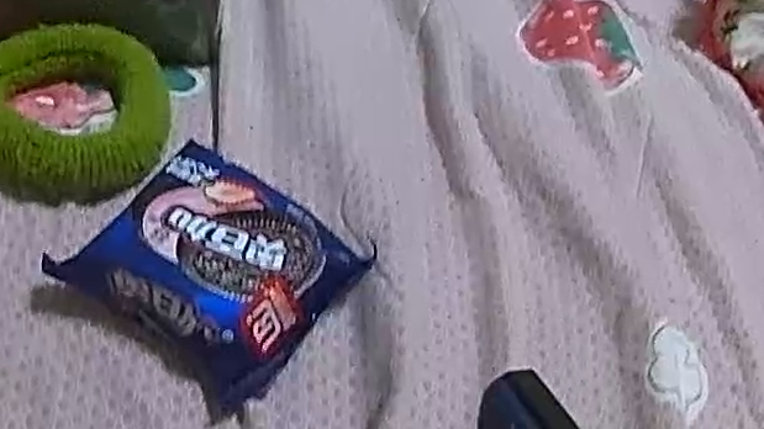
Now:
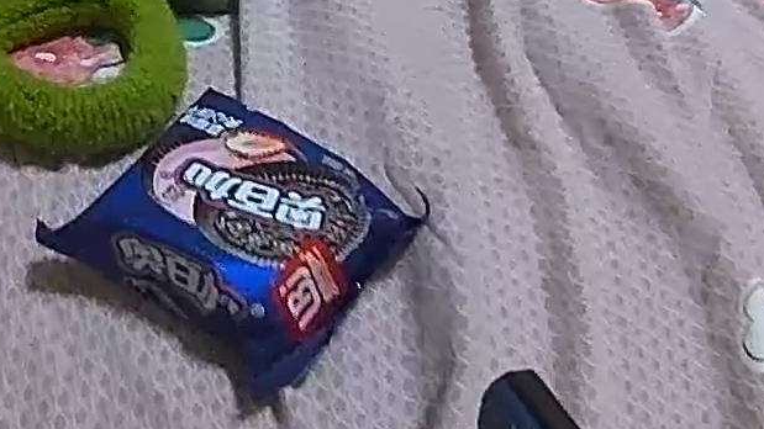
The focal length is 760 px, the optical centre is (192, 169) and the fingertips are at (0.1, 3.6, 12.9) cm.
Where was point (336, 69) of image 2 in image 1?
[302, 123]
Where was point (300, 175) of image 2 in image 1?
[267, 221]
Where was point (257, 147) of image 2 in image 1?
[231, 195]
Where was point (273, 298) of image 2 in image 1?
[241, 326]
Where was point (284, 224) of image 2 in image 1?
[252, 264]
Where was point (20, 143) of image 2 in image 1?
[24, 182]
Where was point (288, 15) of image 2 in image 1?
[262, 71]
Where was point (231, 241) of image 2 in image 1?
[207, 277]
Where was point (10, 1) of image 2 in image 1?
[15, 49]
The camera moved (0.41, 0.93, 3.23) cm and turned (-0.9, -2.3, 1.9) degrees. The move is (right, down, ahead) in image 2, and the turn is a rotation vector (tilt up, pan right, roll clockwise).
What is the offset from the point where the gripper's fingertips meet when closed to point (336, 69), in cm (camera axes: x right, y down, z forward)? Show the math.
Same point in image 1: (302, 123)
Lens distortion: small
With the camera's turn undone = (302, 123) rotated by (0.9, 2.3, -1.9) degrees = (332, 107)
Parallax in y = 107 - 69 = 38 px
Pixels from centre = 107 - 169 = -62 px
Depth = (focal length × move down - pixels from centre × move ahead) / parallax = (760 × 0.93 - (-62) × 3.23) / 38 = (706.8 - (-200.26)) / 38 = 907.06 / 38 = 23.9 cm
Right of the camera = (x - centre x) × depth / focal length = (336 - 192) × 23.9 / 760 = 4.5 cm
Down from the camera = (y - centre y) × depth / focal length = (69 - 169) × 23.9 / 760 = -3.1 cm
From the fingertips = (right, down, depth) - fingertips = (4.5, -3.1, 23.9) - (0.1, 3.6, 12.9) = (4.4, -6.7, 11.0) cm
Between the fingers? no
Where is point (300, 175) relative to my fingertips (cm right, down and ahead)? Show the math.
Same point in image 1: (267, 221)
Lens distortion: small
With the camera's turn undone = (267, 221) rotated by (0.9, 2.3, -1.9) degrees = (299, 206)
Parallax in y = 206 - 175 = 31 px
Pixels from centre = 206 - 169 = 37 px
Depth = (focal length × move down - pixels from centre × move ahead) / parallax = (760 × 0.93 - 37 × 3.23) / 31 = (706.8 - 119.51) / 31 = 587.29 / 31 = 18.9 cm
Right of the camera = (x - centre x) × depth / focal length = (300 - 192) × 18.9 / 760 = 2.7 cm
Down from the camera = (y - centre y) × depth / focal length = (175 - 169) × 18.9 / 760 = 0.1 cm
From the fingertips = (right, down, depth) - fingertips = (2.7, 0.1, 18.9) - (0.1, 3.6, 12.9) = (2.6, -3.5, 6.0) cm
Between the fingers? no
